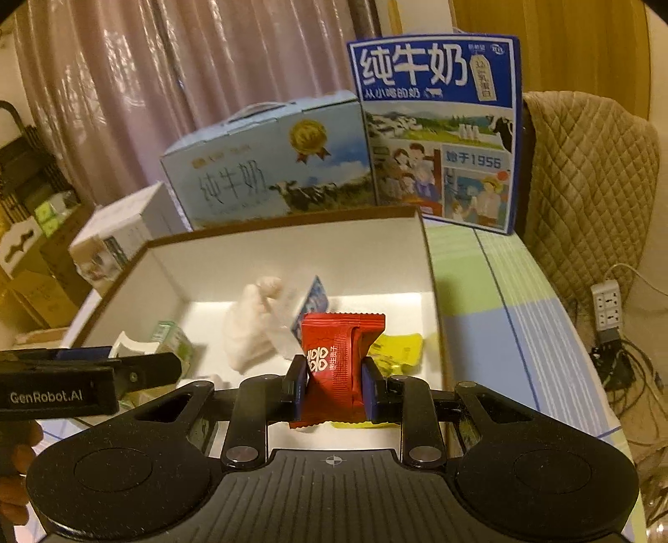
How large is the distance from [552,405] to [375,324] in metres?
0.218

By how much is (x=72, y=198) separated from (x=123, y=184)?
0.334m

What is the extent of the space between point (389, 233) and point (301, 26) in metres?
1.108

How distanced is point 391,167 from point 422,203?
2.82 inches

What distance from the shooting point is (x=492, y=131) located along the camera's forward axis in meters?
0.315

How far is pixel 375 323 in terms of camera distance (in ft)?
0.497

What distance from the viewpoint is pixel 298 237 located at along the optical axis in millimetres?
323

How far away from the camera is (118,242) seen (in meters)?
0.415

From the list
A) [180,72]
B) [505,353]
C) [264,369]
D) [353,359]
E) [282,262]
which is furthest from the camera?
[180,72]

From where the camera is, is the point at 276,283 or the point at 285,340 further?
the point at 276,283

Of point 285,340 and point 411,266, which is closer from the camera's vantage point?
point 285,340

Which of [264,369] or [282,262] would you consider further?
[282,262]

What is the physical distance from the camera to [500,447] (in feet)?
0.177

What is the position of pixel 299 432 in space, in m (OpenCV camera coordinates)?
(-0.032, 0.132, 0.264)

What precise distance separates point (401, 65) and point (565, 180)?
35.1 centimetres

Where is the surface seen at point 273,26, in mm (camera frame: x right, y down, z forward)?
(-233, -1015, 873)

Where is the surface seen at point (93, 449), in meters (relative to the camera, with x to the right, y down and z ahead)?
(-0.052, 0.035, 0.046)

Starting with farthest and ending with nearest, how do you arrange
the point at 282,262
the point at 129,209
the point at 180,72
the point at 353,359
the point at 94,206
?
the point at 94,206, the point at 180,72, the point at 129,209, the point at 282,262, the point at 353,359

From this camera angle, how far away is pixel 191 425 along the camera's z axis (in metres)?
0.065

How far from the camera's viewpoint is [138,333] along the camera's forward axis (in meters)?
0.335

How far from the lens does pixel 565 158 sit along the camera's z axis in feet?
1.299

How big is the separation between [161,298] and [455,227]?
436 millimetres

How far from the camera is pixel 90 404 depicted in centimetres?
8.8
